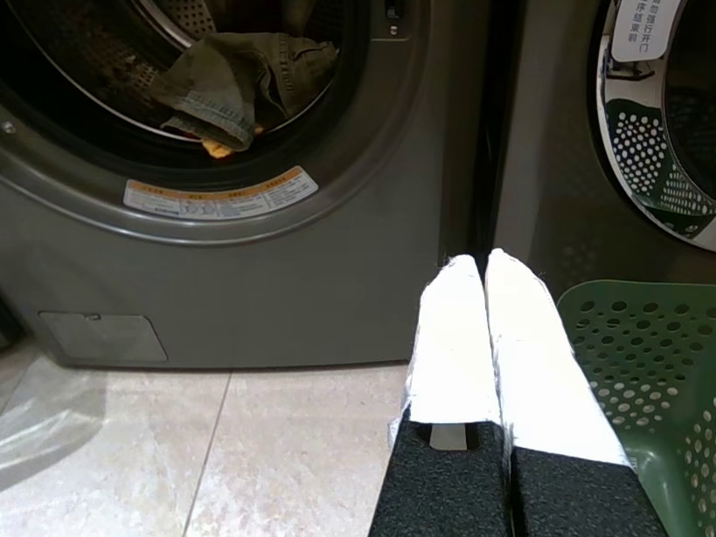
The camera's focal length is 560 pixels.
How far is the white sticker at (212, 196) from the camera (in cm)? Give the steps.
Physical span: about 24.6 cm
Opposite edges: (125, 204), (318, 188)
Span in pixels = sqrt((318 - 125)^2 + (204 - 188)^2) = 194 px
Distance from the camera = focal length * physical span / span in pixels = 560 * 24.6 / 194 = 71.0 cm
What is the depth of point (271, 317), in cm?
84.0
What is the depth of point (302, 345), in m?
0.891
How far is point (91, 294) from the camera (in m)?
0.789
